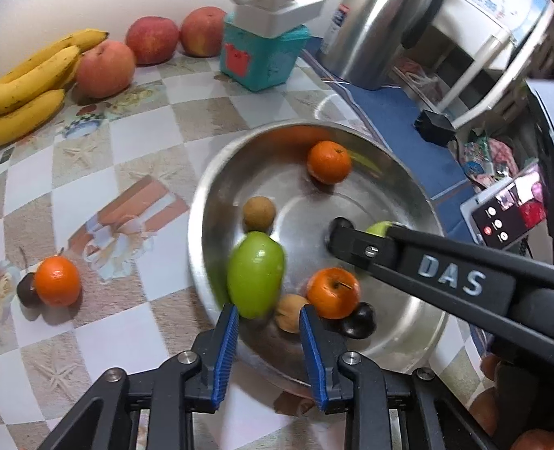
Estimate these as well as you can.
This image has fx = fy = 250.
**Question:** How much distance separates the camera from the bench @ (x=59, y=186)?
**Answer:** Roughly 15.8 cm

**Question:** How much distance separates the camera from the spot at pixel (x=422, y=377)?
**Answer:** Roughly 6.1 cm

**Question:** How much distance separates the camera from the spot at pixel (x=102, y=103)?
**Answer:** Roughly 20.7 cm

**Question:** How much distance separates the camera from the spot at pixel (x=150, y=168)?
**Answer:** Roughly 19.0 cm

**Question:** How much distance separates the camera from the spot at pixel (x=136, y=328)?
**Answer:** Roughly 14.1 cm

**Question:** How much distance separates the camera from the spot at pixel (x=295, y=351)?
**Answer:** Roughly 16.1 cm

